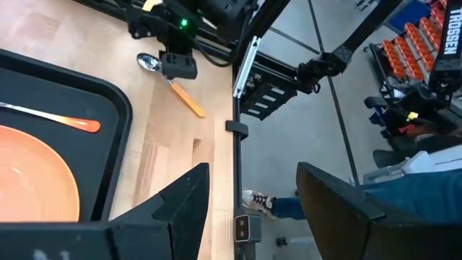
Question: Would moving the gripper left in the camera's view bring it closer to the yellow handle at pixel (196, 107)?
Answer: yes

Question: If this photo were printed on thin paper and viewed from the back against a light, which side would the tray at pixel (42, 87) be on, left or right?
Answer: right

